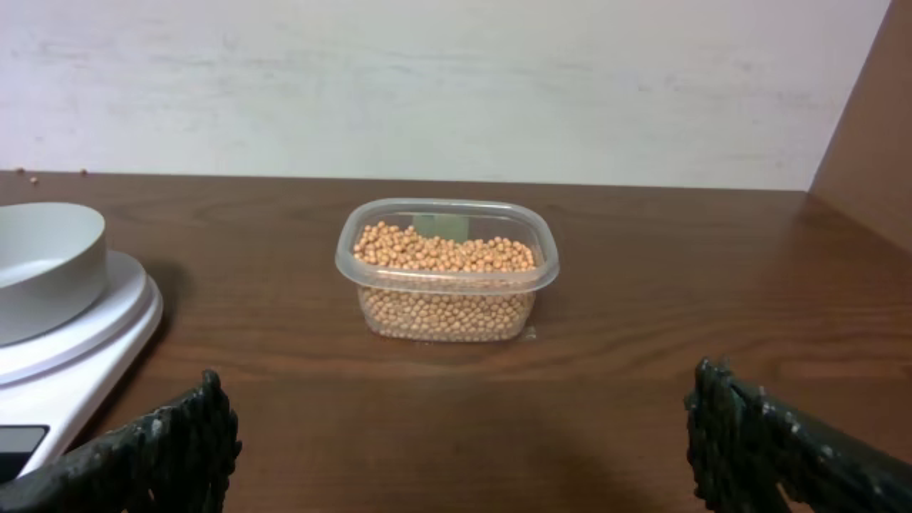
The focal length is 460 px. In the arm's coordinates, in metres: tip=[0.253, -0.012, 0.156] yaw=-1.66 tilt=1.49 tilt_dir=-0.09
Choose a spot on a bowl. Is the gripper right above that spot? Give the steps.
Bowl: at (52, 232)
Going straight down, the gripper lands: below the picture
Gap right in the picture ≈ -0.291 m
Gap up in the picture ≈ 0.229 m
Picture right, in the arm's axes = (cos(yaw), sin(yaw)) = (cos(-1.66), sin(-1.66)) = (-0.089, -0.996)
Picture up, in the arm's axes = (-sin(yaw), cos(yaw)) = (0.996, -0.089)
Move = gap right × picture right + gap up × picture up = -0.291 × (-0.089, -0.996) + 0.229 × (0.996, -0.089) = (0.254, 0.269) m
Goal = tip + move = (0.253, -0.012) + (0.254, 0.269) = (0.507, 0.257) m
Length of the move = √(0.254² + 0.269²) = 0.370 m
Lined up (within 0.02 m)? 0.370 ≥ 0.02, so no
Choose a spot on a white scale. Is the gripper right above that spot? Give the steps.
White scale: at (64, 365)
Going straight down, the gripper lands: below the picture
Gap right in the picture ≈ -0.235 m
Gap up in the picture ≈ 0.145 m
Picture right, in the arm's axes = (cos(yaw), sin(yaw)) = (cos(-1.66), sin(-1.66)) = (-0.089, -0.996)
Picture up, in the arm's axes = (-sin(yaw), cos(yaw)) = (0.996, -0.089)
Move = gap right × picture right + gap up × picture up = -0.235 × (-0.089, -0.996) + 0.145 × (0.996, -0.089) = (0.165, 0.221) m
Goal = tip + move = (0.253, -0.012) + (0.165, 0.221) = (0.418, 0.209) m
Length of the move = √(0.165² + 0.221²) = 0.276 m
Lined up (within 0.02 m)? 0.276 ≥ 0.02, so no
